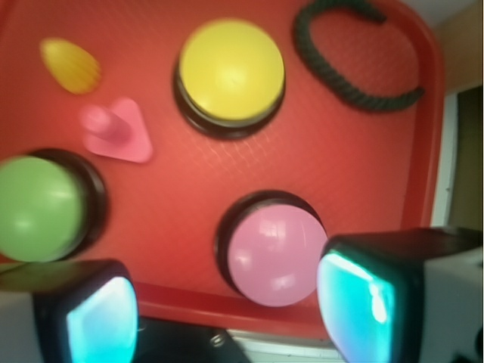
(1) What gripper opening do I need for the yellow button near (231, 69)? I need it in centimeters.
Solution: approximately 7.0 cm
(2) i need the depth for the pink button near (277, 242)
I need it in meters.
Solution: approximately 0.167 m
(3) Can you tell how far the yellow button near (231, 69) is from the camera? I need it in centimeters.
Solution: approximately 16.2 cm
